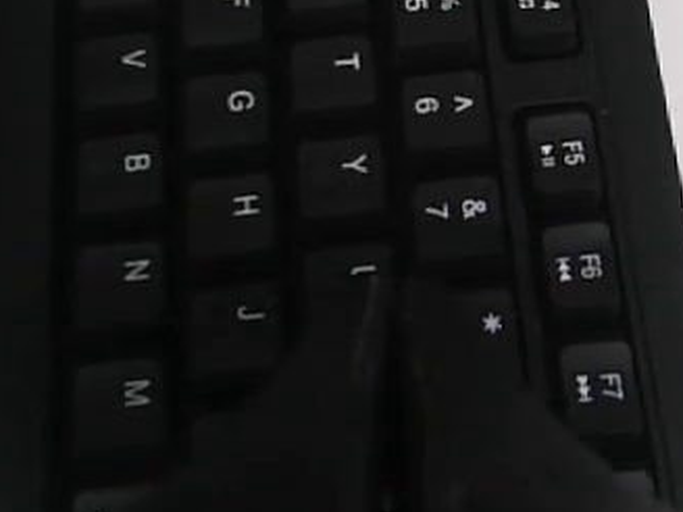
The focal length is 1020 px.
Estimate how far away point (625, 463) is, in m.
0.157
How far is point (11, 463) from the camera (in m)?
0.162
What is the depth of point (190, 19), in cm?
18.3
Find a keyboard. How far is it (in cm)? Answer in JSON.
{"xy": [261, 23], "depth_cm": 18.2}
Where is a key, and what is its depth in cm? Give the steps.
Position in the image: (117, 277)
Endpoints: (118, 246), (118, 340)
Size in pixels = 340 - 246 = 94 px
Physical size ≈ 1.5 cm
Depth = focal length · physical size / size in pixels = 1020 · 1.5 / 94 = 16.3 cm
